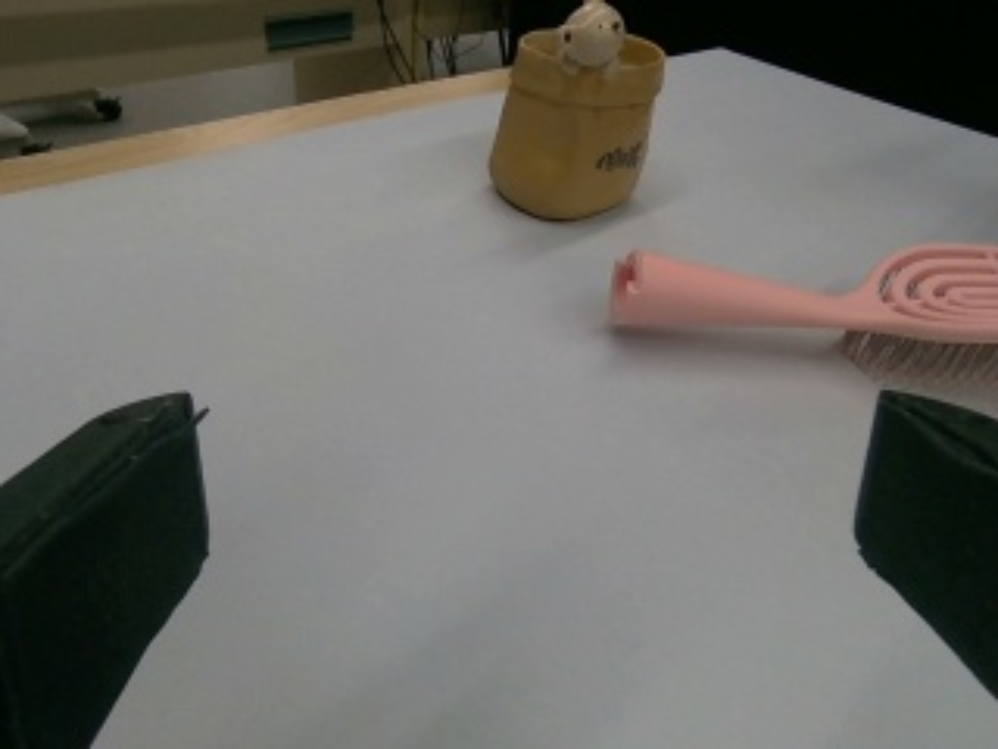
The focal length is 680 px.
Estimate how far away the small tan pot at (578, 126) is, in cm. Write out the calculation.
Physical span ≈ 7.5 cm
Opposite edges: (508, 94), (650, 129)
Span in pixels = √((650 - 508)² + (129 - 94)²) = 146 px
Depth = focal length · physical span / span in pixels = 680 · 7.5 / 146 = 34.9 cm
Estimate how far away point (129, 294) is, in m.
0.279
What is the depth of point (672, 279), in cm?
25.9
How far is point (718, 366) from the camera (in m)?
0.272
